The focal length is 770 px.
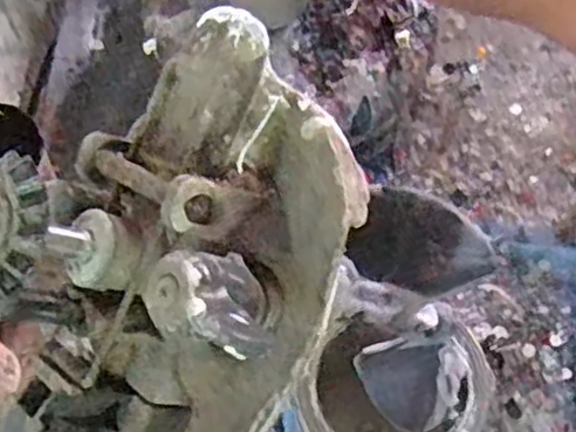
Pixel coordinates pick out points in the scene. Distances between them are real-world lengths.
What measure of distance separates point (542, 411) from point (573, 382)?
3.4 cm

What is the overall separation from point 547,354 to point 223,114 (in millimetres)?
444

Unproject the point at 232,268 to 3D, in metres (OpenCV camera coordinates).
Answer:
(-0.014, 0.014, 0.199)

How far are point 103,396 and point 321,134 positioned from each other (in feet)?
0.319

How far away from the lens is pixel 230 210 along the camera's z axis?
0.207 metres

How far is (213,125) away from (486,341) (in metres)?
0.425

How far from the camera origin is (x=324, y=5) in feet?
2.000

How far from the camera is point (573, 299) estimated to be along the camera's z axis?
58.9cm

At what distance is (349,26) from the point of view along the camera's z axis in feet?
1.972

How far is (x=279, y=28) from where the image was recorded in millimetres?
610

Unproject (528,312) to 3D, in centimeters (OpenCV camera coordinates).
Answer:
(18.9, 7.5, 58.9)

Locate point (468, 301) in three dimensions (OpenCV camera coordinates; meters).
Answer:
(0.142, 0.067, 0.592)

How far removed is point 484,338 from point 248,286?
421mm

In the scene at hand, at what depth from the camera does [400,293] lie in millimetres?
307

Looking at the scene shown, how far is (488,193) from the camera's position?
63.1cm

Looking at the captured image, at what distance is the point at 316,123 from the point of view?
214mm

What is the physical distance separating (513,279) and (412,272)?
31.8 cm

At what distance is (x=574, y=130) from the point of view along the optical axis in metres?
0.659
